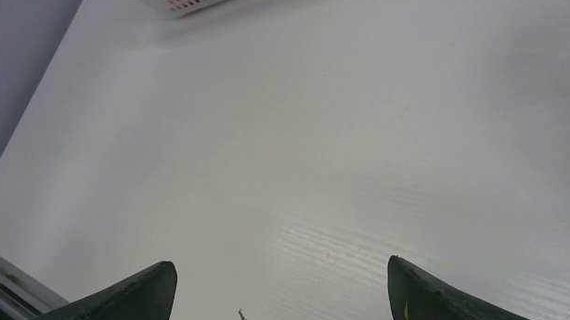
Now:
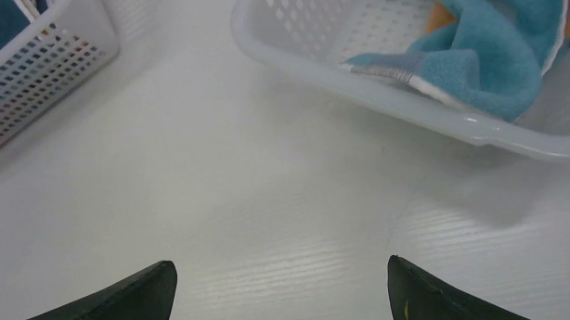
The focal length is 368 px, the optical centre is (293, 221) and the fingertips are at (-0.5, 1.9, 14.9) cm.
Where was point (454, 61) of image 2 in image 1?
out of view
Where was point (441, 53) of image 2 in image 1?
out of view
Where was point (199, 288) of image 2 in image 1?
[314, 235]
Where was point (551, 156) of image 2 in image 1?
out of view
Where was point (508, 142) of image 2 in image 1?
out of view
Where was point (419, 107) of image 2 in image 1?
out of view
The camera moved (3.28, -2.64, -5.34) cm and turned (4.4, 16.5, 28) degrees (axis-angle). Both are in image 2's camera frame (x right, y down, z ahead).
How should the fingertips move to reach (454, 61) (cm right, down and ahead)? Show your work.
In image 1: out of view, so can't triangulate
Depth by eye ≈ 22.0 cm
Right of the camera ≈ 9.8 cm
Down from the camera ≈ -9.7 cm
From the fingertips = (right, down, depth) − fingertips = (9.8, -9.7, 22.0) − (-0.5, 1.9, 14.9) = (10.3, -11.6, 7.1) cm
Between the fingers? no
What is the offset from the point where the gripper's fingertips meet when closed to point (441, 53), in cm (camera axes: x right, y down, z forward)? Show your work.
In image 1: out of view, so can't triangulate
Depth by eye ≈ 22.6 cm
Right of the camera ≈ 9.2 cm
Down from the camera ≈ -10.5 cm
From the fingertips = (right, down, depth) − fingertips = (9.2, -10.5, 22.6) − (-0.5, 1.9, 14.9) = (9.7, -12.4, 7.7) cm
Between the fingers? no
